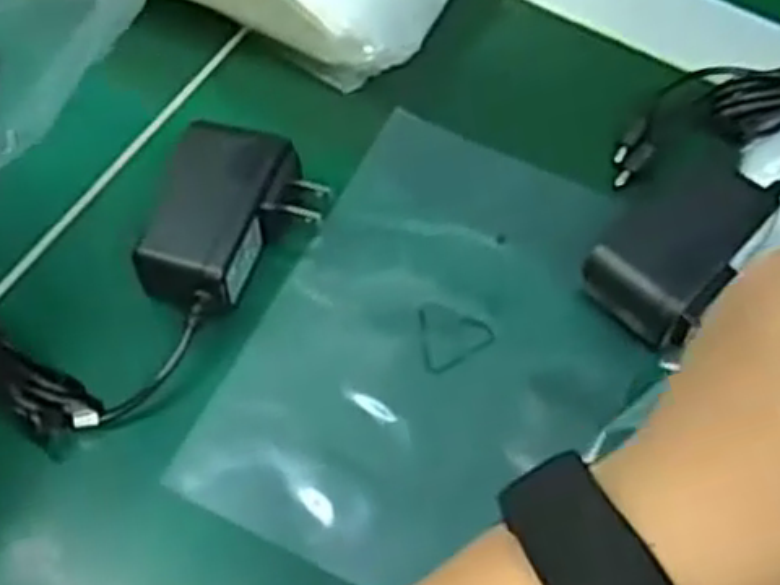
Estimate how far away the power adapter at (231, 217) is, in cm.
41.7
